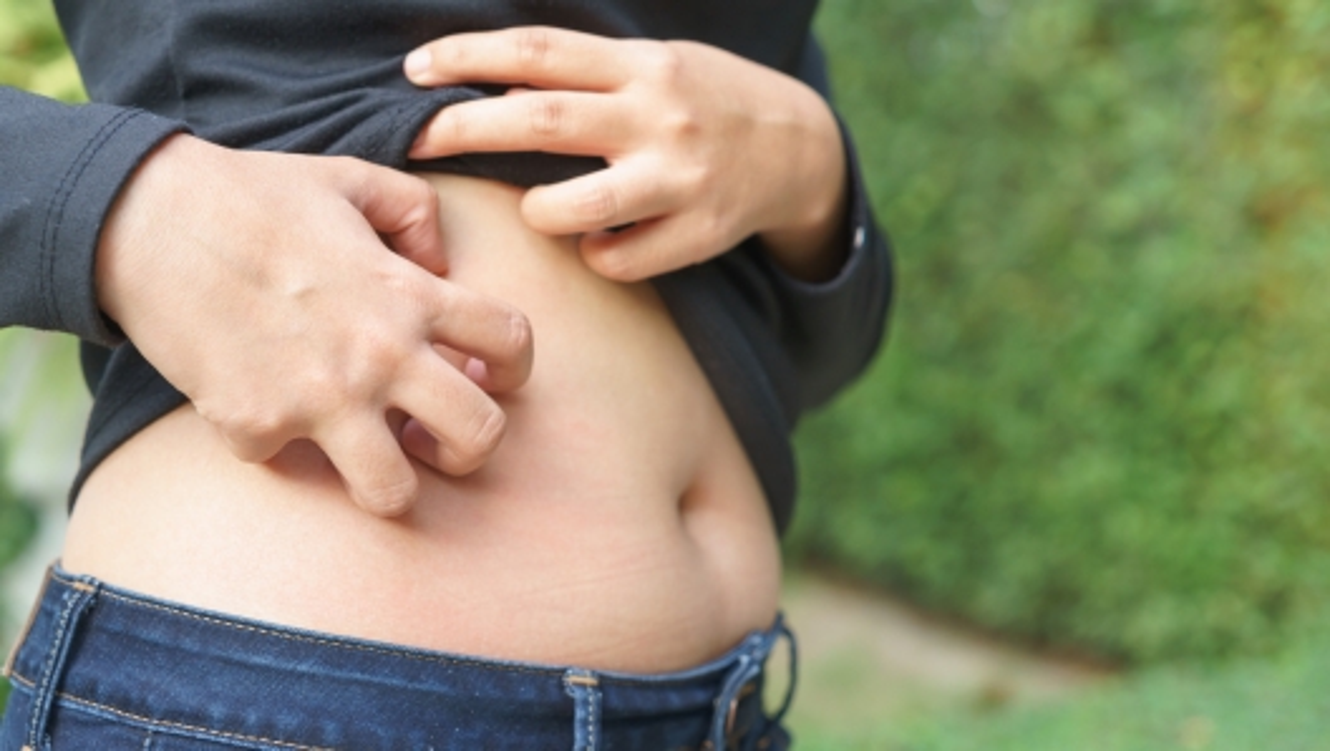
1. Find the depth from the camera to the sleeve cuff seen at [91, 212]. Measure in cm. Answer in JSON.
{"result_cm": 60.4}
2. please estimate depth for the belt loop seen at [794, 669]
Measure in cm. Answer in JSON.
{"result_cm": 84.4}
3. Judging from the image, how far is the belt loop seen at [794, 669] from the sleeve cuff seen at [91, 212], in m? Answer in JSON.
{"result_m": 0.400}
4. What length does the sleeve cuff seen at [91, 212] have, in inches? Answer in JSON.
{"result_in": 3.1}
